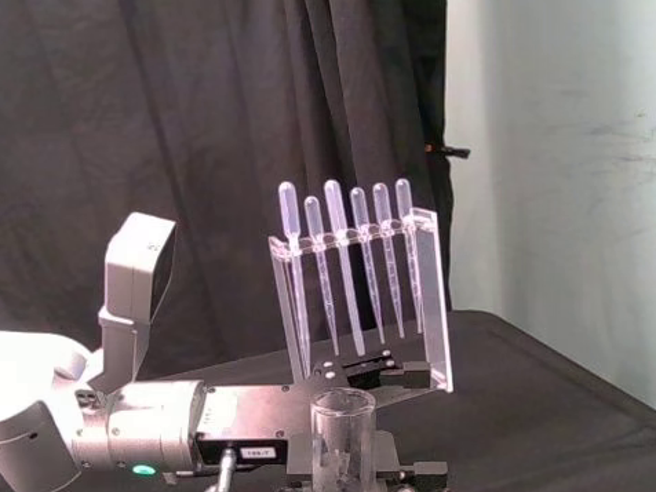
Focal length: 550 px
So how far away from us is the test tube @ column 346, row 451 in this picture? -> 14.5 cm
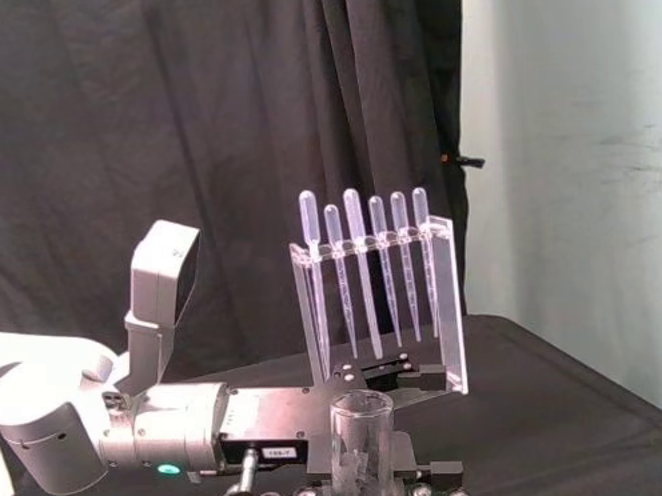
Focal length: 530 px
So how far away from us is the black curtain @ column 96, row 110 in this picture? -> 112.1 cm
